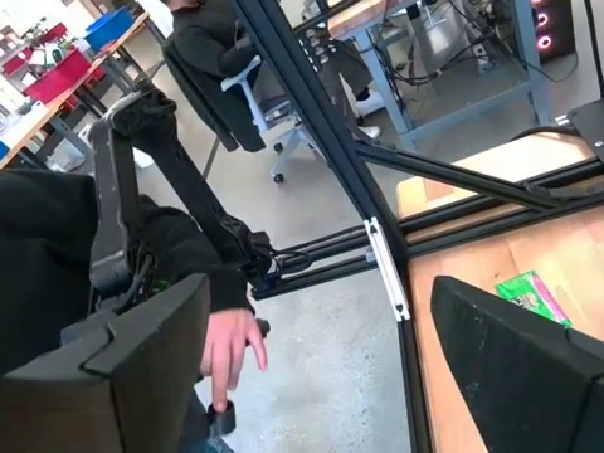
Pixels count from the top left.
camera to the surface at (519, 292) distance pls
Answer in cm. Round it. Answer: 40 cm
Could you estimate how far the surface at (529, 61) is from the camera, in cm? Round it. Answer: 168 cm
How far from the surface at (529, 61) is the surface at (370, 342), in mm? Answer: 1307 mm
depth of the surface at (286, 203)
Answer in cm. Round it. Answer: 251 cm
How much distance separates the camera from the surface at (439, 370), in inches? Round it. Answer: 20 in
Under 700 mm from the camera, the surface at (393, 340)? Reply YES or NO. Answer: NO
